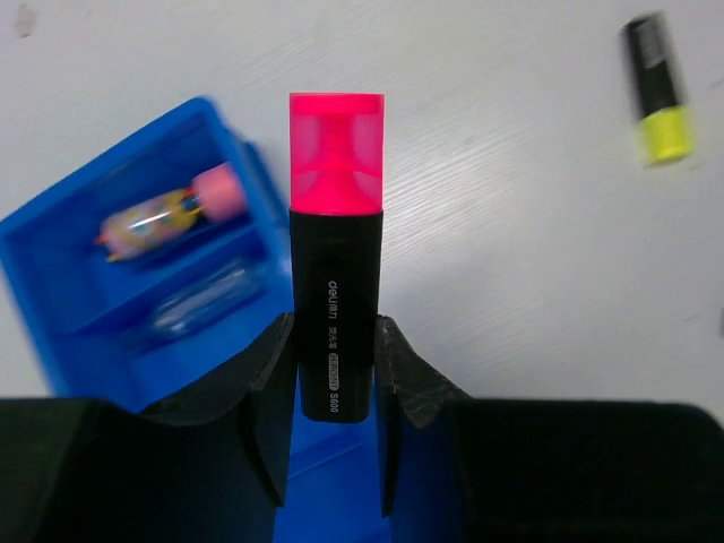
the spot at (716, 234)-the spot at (110, 105) closer to camera:
The spot at (716, 234)
distance between the spot at (324, 203) and the spot at (514, 24):
31.2cm
pink tube (x, y):
(170, 209)
